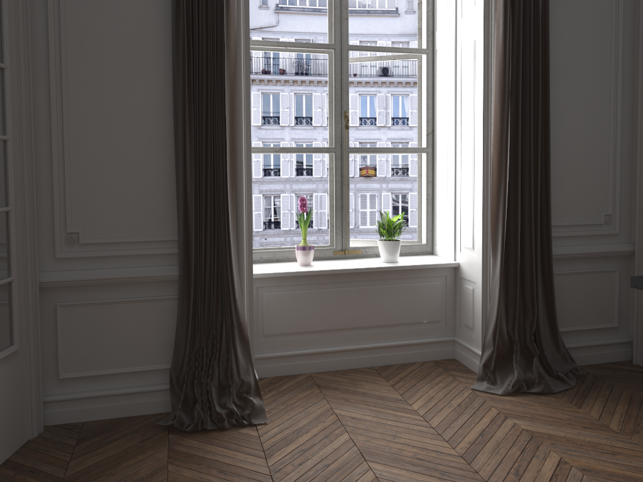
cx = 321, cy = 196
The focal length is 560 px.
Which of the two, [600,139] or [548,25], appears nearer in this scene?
[548,25]

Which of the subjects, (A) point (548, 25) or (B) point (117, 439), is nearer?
(B) point (117, 439)

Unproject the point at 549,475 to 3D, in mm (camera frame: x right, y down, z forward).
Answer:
(999, 1224, 2429)

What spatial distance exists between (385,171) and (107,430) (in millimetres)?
4826

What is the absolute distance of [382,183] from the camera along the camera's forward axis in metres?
7.03

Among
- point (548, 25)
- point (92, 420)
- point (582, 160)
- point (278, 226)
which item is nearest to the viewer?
point (92, 420)

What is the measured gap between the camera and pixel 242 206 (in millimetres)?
3124

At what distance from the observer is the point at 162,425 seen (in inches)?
115

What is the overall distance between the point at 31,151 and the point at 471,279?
2744 mm

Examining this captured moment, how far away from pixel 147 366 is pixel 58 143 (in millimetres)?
1303

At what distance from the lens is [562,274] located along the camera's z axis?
372 centimetres

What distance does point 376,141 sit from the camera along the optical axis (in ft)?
23.0

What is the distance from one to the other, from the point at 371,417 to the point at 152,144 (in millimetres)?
1907

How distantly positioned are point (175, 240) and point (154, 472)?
1.16m

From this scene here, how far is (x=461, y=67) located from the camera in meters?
3.79

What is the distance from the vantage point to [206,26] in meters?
3.03

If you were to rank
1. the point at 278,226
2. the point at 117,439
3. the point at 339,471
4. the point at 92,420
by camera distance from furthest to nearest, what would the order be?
the point at 278,226, the point at 92,420, the point at 117,439, the point at 339,471

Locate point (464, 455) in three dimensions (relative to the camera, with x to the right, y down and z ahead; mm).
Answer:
(669, 1219, 2601)

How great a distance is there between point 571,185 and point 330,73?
1853 millimetres

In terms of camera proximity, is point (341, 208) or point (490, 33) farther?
point (341, 208)

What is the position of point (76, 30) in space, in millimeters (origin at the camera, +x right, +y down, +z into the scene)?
(-1287, -872, 2921)

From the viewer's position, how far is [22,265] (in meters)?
2.74

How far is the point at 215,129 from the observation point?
3022 mm
